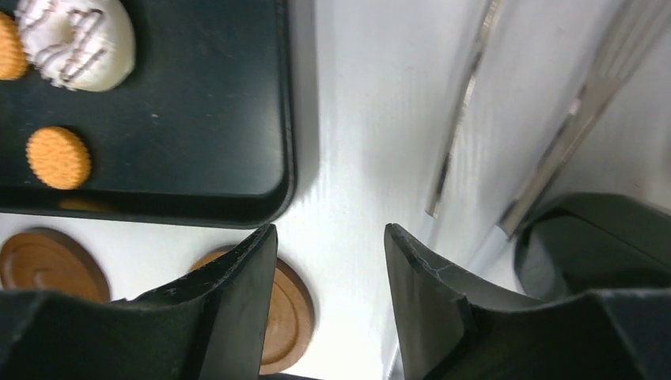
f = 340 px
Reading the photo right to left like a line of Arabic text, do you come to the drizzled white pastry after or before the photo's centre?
after
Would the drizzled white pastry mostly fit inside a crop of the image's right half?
no
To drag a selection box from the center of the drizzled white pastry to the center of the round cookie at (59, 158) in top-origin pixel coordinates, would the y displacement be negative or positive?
positive
